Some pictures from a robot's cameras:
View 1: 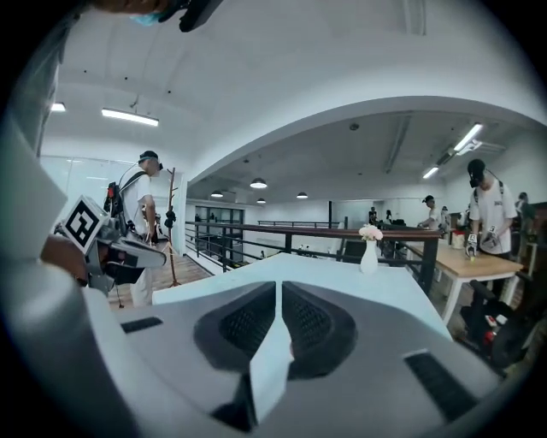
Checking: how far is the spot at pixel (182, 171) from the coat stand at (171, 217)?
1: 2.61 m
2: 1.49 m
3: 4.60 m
1
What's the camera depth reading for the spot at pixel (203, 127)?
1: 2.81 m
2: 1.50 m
1
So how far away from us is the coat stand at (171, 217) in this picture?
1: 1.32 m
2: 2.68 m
1
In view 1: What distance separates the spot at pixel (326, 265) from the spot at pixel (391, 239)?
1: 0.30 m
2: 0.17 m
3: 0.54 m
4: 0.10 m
3
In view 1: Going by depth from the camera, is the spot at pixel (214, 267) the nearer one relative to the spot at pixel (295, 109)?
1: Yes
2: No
2
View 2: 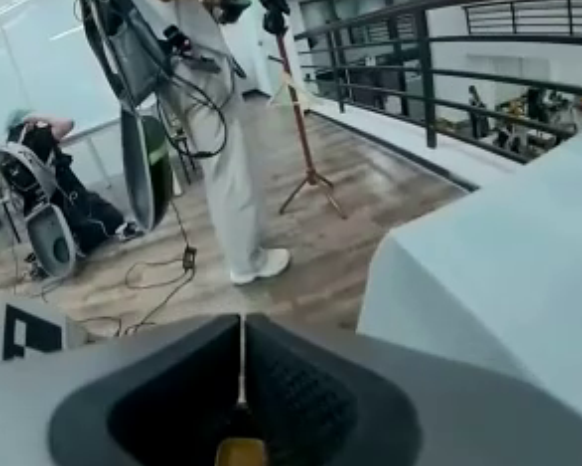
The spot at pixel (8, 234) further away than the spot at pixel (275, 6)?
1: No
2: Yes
2
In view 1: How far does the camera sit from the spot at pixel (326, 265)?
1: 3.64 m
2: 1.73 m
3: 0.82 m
3
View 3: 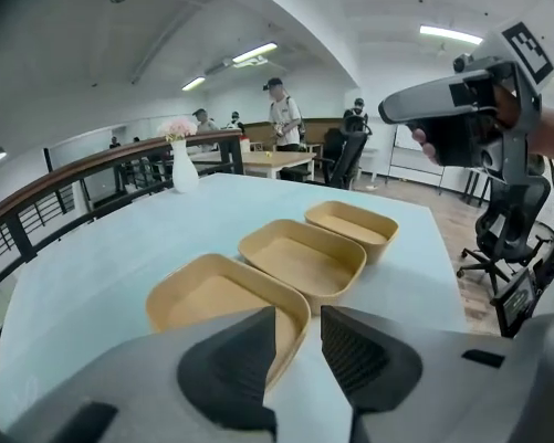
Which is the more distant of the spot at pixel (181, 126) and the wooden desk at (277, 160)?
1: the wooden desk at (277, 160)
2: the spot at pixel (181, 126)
1
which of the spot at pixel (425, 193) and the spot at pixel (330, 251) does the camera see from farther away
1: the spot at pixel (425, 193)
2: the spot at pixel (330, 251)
1
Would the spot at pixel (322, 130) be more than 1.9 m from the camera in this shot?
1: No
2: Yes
2
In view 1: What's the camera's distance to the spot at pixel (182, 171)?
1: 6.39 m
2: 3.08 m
2
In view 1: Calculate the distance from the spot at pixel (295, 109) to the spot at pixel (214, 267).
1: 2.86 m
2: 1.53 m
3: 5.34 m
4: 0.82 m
1
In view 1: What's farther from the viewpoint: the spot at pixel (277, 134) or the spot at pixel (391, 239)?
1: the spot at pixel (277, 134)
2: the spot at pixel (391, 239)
1
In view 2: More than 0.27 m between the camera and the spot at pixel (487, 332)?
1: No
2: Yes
1
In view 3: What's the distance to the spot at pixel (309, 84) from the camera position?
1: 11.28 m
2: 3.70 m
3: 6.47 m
2
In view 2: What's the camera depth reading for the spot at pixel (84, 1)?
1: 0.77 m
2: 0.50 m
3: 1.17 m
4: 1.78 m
2
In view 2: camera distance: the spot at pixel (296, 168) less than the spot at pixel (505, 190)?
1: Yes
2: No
2
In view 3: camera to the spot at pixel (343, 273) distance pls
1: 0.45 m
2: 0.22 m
2
